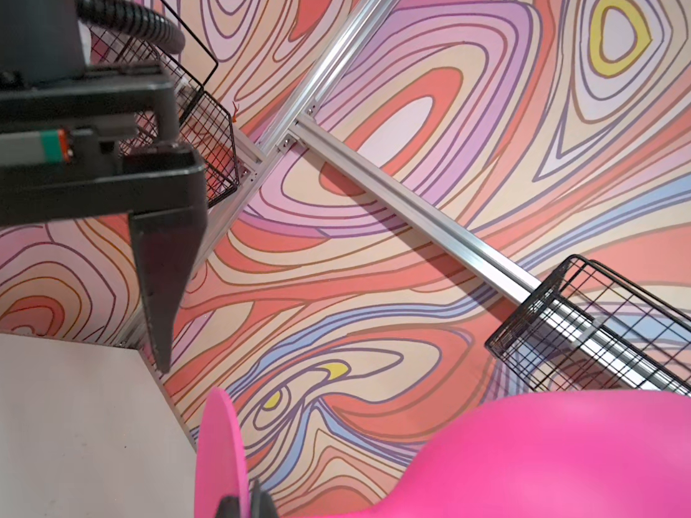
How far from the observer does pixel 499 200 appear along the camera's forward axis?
59.5cm

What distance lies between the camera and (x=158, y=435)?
54.0 centimetres

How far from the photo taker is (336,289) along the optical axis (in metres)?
0.630

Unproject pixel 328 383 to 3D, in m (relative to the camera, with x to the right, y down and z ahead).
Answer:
(-0.028, 0.165, 0.596)

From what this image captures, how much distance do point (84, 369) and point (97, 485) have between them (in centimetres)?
17.9

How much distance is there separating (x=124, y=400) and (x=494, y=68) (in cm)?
66.8

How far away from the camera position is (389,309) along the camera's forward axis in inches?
23.59

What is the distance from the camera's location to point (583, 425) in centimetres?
15.3

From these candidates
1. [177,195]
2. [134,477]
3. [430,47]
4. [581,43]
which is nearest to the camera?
[177,195]

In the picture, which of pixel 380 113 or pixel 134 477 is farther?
pixel 380 113

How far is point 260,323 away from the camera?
2.135 ft

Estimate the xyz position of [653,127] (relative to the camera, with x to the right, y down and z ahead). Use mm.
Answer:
(324, -133, 569)

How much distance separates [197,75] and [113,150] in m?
0.506

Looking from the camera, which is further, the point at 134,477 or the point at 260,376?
the point at 260,376

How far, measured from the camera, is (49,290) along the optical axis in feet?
1.760

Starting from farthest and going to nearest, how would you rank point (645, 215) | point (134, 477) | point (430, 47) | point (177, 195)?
point (430, 47), point (645, 215), point (134, 477), point (177, 195)

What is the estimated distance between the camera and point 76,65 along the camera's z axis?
9.3cm

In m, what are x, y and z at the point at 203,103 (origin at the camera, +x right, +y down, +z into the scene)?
(-0.191, -0.195, 0.540)

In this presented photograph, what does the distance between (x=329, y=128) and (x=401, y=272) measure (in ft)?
0.826

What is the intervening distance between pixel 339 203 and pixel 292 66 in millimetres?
211

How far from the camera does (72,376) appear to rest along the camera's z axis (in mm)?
490

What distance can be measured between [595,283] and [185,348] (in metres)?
0.568

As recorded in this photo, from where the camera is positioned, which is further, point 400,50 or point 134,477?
point 400,50
